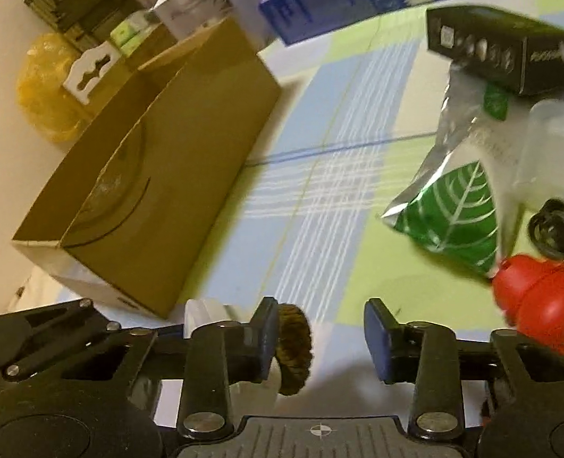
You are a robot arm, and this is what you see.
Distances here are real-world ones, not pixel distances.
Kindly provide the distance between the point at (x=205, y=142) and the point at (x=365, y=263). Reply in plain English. Roughly 23cm.
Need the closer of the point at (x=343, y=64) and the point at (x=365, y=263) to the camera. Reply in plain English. It's the point at (x=365, y=263).
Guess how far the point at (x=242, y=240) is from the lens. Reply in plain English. Somewhere near 38cm.
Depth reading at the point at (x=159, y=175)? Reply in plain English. It's 37cm away.
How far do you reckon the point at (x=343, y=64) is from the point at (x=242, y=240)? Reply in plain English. Around 27cm.
